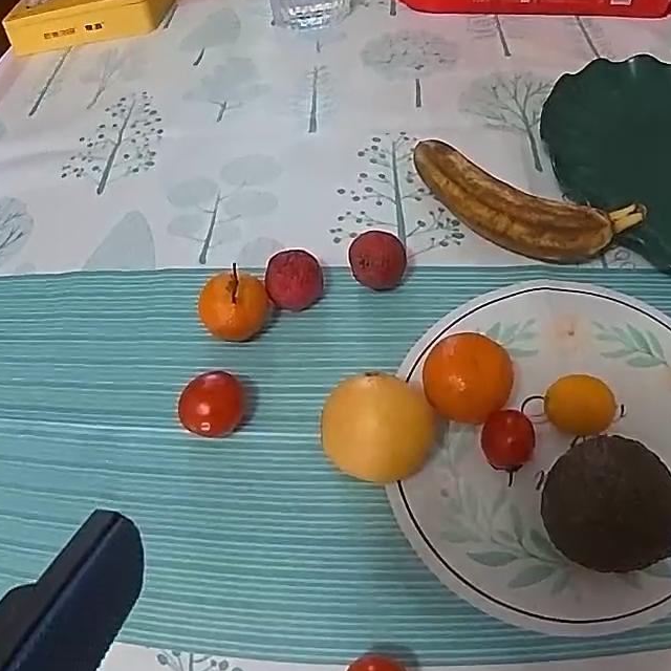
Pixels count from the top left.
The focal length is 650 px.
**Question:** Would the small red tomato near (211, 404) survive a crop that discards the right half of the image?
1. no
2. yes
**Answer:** 2

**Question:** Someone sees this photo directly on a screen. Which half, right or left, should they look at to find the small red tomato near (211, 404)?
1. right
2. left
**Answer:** 2

